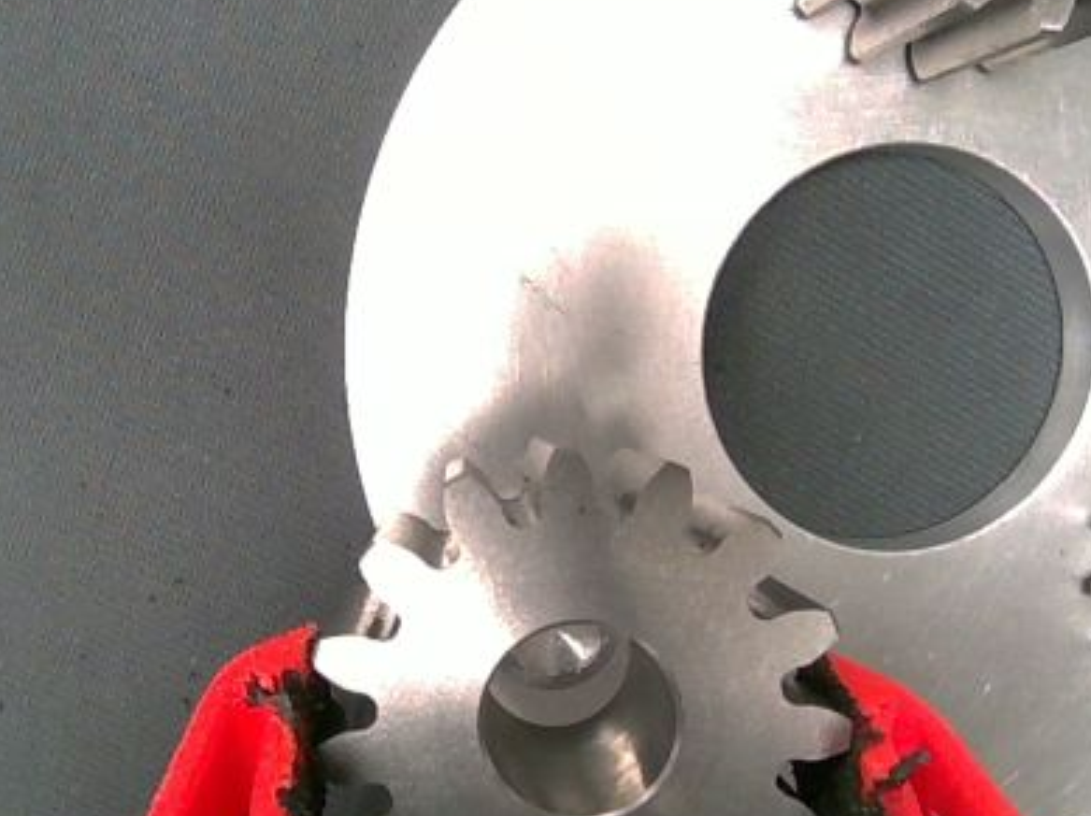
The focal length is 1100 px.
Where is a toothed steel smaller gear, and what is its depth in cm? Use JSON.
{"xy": [587, 733], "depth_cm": 9.3}
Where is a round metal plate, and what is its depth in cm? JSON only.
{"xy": [624, 88], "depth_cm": 13.2}
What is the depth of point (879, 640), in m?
0.142
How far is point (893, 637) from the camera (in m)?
0.142
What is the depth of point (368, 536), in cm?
14.3
